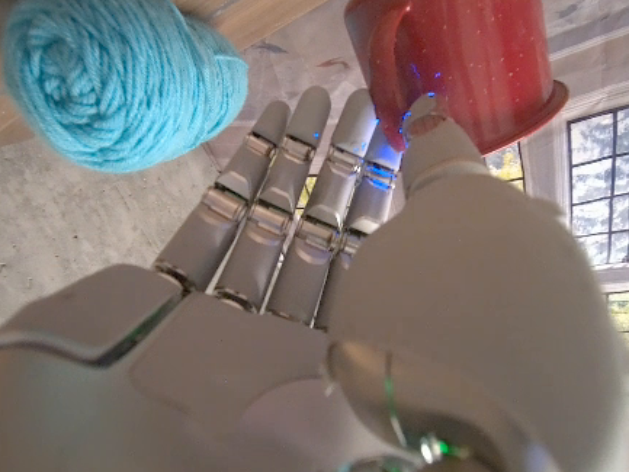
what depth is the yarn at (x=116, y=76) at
169 millimetres from the camera.
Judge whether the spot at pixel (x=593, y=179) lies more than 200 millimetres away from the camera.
yes
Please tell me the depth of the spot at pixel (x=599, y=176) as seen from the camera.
About 542 millimetres.
